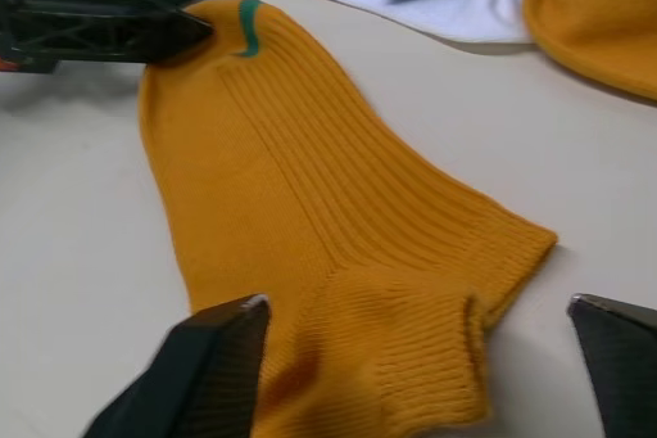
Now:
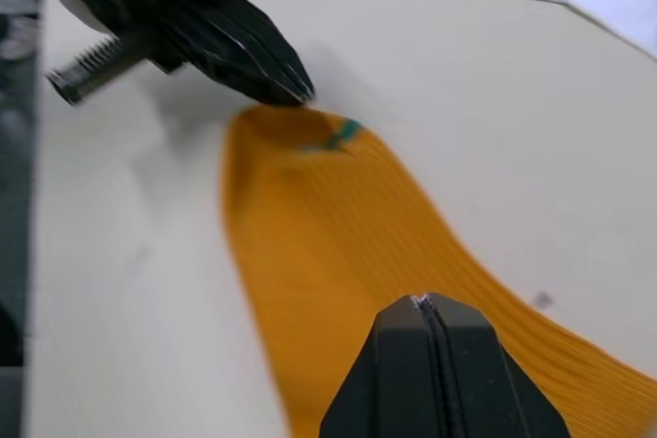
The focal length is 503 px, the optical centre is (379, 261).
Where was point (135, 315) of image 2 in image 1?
out of view
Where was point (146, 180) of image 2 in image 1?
out of view
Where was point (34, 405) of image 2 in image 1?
out of view
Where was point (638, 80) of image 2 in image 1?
[370, 43]
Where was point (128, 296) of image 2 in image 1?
out of view
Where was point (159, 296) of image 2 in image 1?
out of view
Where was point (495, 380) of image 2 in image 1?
on the gripper
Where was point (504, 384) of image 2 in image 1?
on the gripper
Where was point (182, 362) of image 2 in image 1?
out of view
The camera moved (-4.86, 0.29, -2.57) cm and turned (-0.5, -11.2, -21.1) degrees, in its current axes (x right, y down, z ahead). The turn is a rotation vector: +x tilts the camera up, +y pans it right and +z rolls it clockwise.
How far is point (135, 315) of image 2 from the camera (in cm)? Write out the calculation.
Match in image 1: out of view, so can't triangulate
Estimated depth ~ 17.3 cm
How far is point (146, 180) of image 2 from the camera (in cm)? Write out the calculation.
Match in image 1: out of view, so can't triangulate
Estimated depth ~ 21.9 cm
